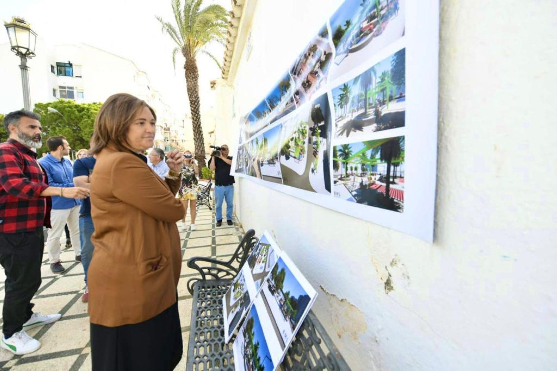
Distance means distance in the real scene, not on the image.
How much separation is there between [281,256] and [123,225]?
33.3 inches

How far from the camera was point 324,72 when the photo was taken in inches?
52.2

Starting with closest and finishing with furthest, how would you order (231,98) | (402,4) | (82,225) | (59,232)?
1. (402,4)
2. (82,225)
3. (59,232)
4. (231,98)

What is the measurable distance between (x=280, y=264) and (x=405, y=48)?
1137 millimetres

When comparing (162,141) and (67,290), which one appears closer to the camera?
(67,290)

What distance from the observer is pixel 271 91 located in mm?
2473

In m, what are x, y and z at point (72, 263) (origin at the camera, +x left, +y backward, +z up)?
(3.35, -4.05, -1.27)

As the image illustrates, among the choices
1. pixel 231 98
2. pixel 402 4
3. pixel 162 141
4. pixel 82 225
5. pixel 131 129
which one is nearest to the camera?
pixel 402 4

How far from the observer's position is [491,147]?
2.02 ft

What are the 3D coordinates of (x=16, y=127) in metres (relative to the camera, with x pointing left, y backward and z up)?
(2.33, -2.21, 0.52)

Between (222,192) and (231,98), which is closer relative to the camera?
(222,192)

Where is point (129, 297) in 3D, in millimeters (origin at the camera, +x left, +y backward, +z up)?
(760, -1268, -573)

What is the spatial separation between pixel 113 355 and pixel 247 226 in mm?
3698

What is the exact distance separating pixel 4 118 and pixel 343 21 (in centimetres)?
274

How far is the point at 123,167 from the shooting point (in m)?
1.22

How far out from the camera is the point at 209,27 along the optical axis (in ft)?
38.0

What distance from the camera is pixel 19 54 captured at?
17.0ft

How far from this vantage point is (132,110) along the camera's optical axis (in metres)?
1.37

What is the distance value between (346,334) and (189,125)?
6386cm

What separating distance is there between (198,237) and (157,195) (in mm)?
4272

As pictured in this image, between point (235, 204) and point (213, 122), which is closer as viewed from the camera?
point (235, 204)

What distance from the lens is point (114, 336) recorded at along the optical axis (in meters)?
1.29

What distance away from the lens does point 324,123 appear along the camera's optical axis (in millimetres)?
1335
